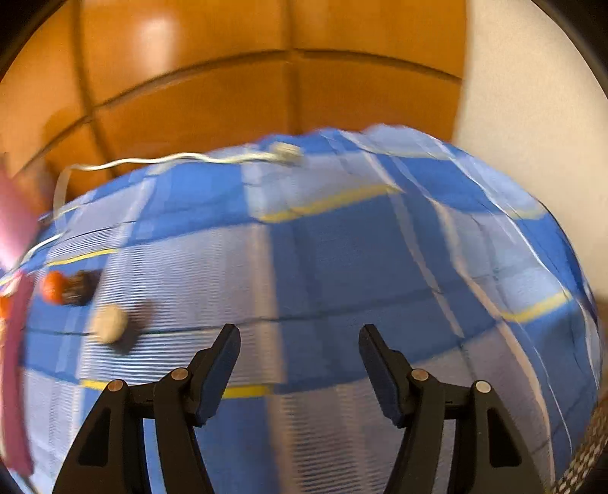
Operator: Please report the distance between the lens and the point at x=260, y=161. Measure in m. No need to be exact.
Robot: 0.30
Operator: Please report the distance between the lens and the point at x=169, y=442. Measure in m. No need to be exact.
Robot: 0.04
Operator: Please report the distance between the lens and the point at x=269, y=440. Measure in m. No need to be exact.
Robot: 0.10
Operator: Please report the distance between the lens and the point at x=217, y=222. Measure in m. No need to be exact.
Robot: 0.23
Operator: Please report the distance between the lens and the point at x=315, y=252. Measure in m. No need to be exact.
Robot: 0.19
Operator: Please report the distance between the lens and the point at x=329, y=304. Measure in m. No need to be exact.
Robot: 0.16
